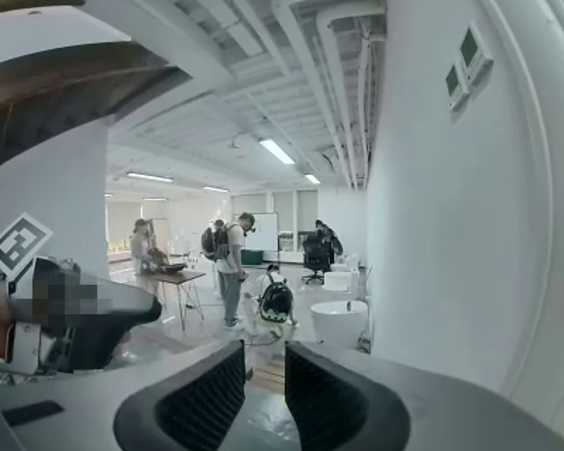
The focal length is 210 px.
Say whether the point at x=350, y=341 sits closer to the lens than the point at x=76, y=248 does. No.
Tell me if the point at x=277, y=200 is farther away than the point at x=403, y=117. Yes.
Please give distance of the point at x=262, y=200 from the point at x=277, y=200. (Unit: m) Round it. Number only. 0.3
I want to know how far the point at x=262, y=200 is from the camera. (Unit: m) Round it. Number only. 4.6
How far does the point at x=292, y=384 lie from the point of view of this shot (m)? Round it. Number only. 0.1
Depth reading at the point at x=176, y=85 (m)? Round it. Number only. 1.5
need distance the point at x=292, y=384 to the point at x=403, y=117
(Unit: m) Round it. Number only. 1.2
